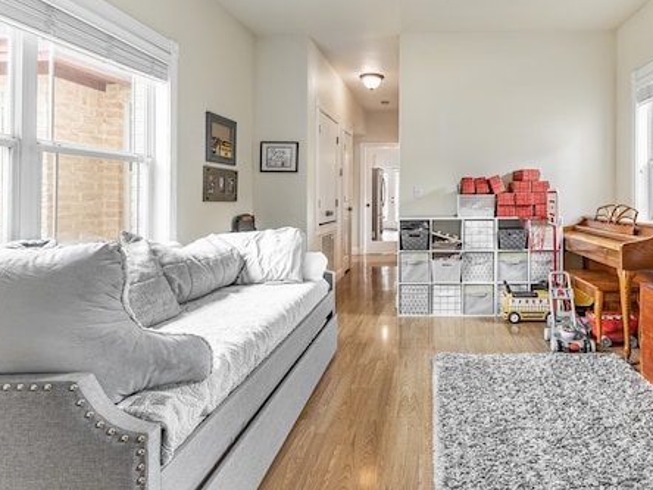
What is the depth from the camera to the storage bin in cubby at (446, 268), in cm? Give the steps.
Edges: (431, 270), (461, 270)
True size across the line of sight ≈ 28.8 cm
Size in the image = 461 − 431 = 30 px
Focal length ≈ 440 px
Distance = focal length × true size ÷ size in the image = 440 × 28.8 ÷ 30 = 422.4 cm
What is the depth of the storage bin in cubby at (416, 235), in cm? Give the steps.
Edges: (399, 233), (430, 233)
True size across the line of sight ≈ 30.5 cm
Size in the image = 430 − 399 = 31 px
Distance = focal length × true size ÷ size in the image = 440 × 30.5 ÷ 31 = 432.9 cm
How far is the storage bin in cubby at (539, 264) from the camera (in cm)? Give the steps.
Edges: (541, 251), (541, 281)
True size across the line of sight ≈ 28.9 cm
Size in the image = 281 − 251 = 30 px
Distance = focal length × true size ÷ size in the image = 440 × 28.9 ÷ 30 = 423.9 cm
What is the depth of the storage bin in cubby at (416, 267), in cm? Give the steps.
Edges: (398, 268), (430, 268)
True size across the line of sight ≈ 31.2 cm
Size in the image = 430 − 398 = 32 px
Distance = focal length × true size ÷ size in the image = 440 × 31.2 ÷ 32 = 429.0 cm
